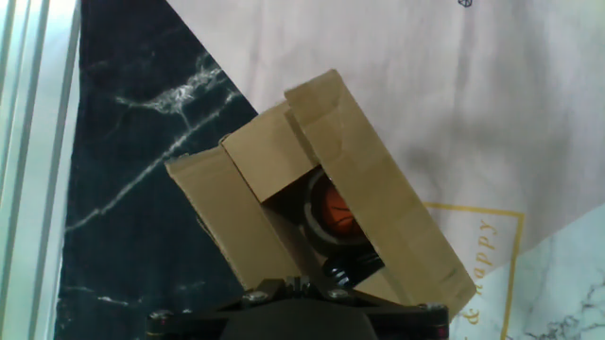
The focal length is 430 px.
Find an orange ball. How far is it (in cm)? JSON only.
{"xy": [341, 223], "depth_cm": 41.1}
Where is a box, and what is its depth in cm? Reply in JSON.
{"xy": [238, 179], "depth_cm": 32.6}
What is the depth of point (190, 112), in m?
0.478
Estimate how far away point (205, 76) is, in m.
0.478
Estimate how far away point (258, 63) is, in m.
0.475
